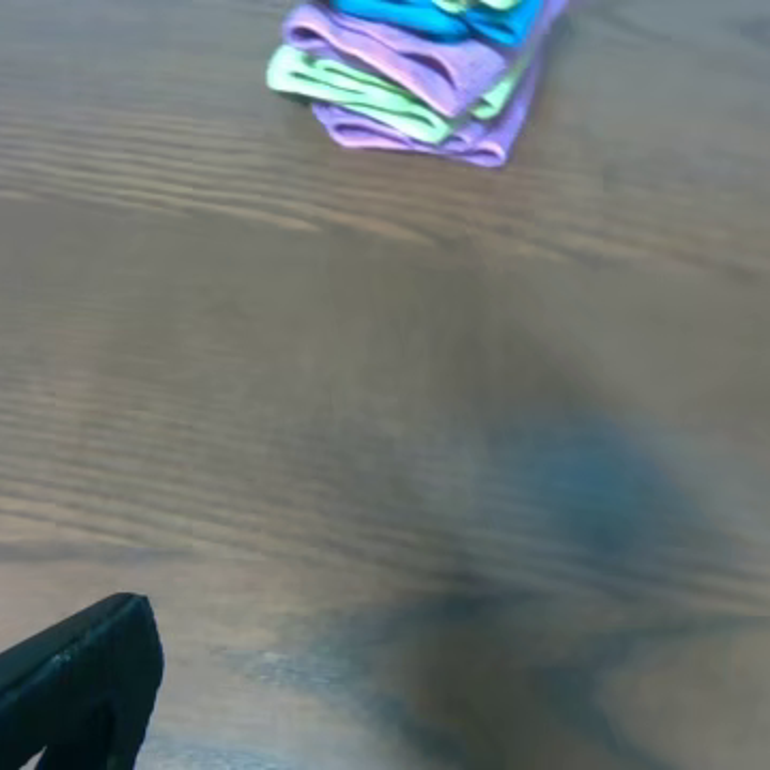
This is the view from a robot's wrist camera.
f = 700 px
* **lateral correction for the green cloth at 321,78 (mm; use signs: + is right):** -84
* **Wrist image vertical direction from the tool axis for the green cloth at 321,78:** up
